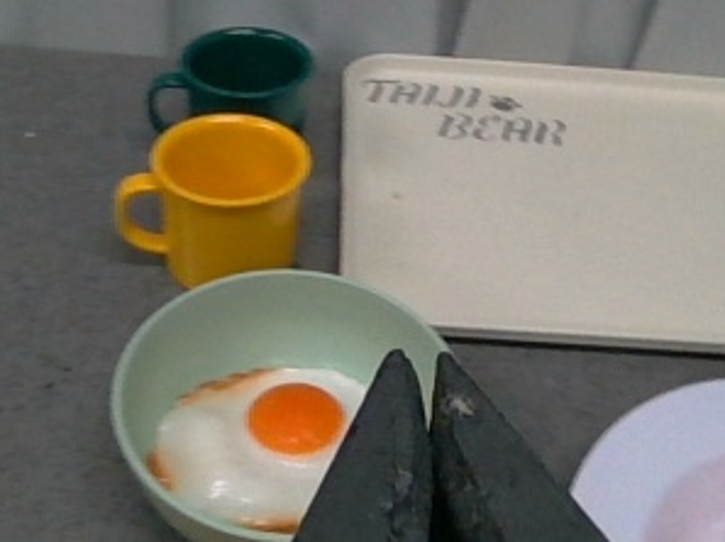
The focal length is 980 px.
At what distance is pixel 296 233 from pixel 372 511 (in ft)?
1.536

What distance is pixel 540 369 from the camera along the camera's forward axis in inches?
18.84

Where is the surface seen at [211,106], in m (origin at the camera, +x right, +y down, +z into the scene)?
(-0.082, -0.089, 0.521)

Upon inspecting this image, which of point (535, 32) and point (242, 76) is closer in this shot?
point (242, 76)

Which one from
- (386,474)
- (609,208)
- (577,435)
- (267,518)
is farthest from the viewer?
(609,208)

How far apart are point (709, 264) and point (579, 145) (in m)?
0.124

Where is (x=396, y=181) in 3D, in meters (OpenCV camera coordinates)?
(0.020, -0.054, 0.581)

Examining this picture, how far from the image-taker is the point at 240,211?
0.447 metres

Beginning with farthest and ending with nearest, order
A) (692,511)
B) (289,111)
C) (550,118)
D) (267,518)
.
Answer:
(550,118) > (289,111) > (692,511) > (267,518)

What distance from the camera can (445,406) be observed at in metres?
0.090

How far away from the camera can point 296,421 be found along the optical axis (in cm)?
40.1

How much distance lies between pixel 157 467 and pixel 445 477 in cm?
30.4

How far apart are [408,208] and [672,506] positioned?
23.1cm

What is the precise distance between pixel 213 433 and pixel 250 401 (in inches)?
0.99

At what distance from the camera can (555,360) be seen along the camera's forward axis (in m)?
0.484

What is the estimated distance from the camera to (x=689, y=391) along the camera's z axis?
1.411 feet

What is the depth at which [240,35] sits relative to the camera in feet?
1.859

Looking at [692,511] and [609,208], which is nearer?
[692,511]

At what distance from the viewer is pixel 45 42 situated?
26.58 inches

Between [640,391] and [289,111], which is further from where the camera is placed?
[289,111]

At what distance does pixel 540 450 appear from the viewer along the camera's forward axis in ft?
1.446

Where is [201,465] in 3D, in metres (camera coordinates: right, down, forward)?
(-0.062, 0.074, 0.376)

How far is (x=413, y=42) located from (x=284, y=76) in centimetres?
13.7
